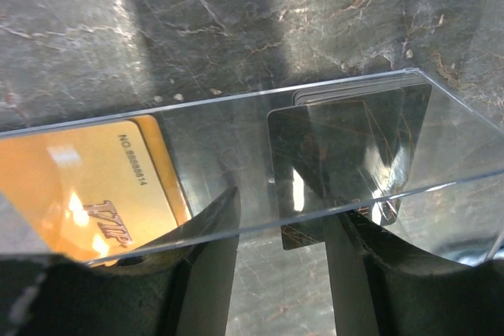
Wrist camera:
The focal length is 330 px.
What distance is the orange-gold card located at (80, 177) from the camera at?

12.5 cm.

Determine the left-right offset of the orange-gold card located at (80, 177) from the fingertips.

Left: 7.6 cm.

